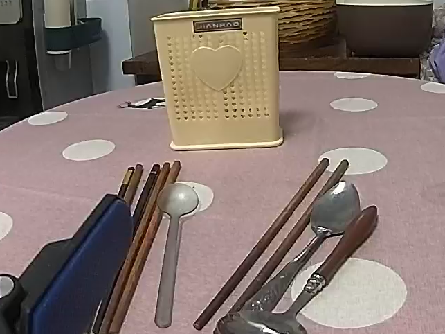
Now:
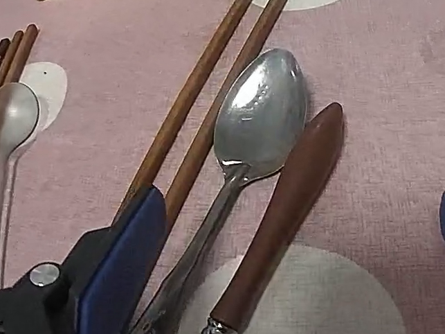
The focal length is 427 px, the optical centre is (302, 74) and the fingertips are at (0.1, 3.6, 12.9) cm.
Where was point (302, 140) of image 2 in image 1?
[357, 217]
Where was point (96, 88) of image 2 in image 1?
[233, 197]
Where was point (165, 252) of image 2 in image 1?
[285, 258]
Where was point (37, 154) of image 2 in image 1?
[196, 220]
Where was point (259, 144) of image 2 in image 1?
[335, 219]
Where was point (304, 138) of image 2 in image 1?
[357, 216]
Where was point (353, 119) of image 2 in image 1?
[382, 217]
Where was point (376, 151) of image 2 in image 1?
[393, 228]
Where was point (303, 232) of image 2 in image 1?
[355, 254]
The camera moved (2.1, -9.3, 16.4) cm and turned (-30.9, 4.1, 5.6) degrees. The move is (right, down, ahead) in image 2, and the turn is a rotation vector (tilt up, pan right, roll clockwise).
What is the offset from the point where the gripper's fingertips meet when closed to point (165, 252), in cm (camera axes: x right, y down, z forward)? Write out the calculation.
In image 1: (285, 258)
Lens distortion: large, but it mostly cancels out here
Without the rotation = (285, 258) rotated by (30.9, -4.1, -5.6) degrees = (262, 20)
Parallax in y = 20 - 252 = -232 px
Pixels from centre = 20 - 74 = -54 px
Depth = (focal length · move down - pixels from centre · move ahead) / parallax = (427 · (-9.3) - (-54) · 16.4) / (-232) = (-3971.1 - (-885.6)) / (-232) = -3085.5 / (-232) = 13.3 cm
Right of the camera ≈ -4.7 cm
Down from the camera ≈ 6.1 cm
From the fingertips = (right, down, depth) - fingertips = (-4.7, 6.1, 13.3) - (0.1, 3.6, 12.9) = (-4.8, 2.5, 0.4) cm
Would the fingertips close on that exact spot? no
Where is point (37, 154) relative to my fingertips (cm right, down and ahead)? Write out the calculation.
In image 1: (196, 220)
Lens distortion: large, but it mostly cancels out here
Without the rotation = (196, 220) rotated by (30.9, -4.1, -5.6) degrees = (170, -5)
Parallax in y = -5 - 154 = -159 px
Pixels from centre = -5 - 74 = -79 px
Depth = (focal length · move down - pixels from centre · move ahead) / parallax = (427 · (-9.3) - (-79) · 16.4) / (-159) = (-3971.1 - (-1295.6)) / (-159) = -2675.5 / (-159) = 16.8 cm
Right of the camera ≈ -12.3 cm
Down from the camera ≈ 3.7 cm
From the fingertips = (right, down, depth) - fingertips = (-12.3, 3.7, 16.8) - (0.1, 3.6, 12.9) = (-12.4, 0.1, 3.9) cm
Would the fingertips close on that exact spot? no
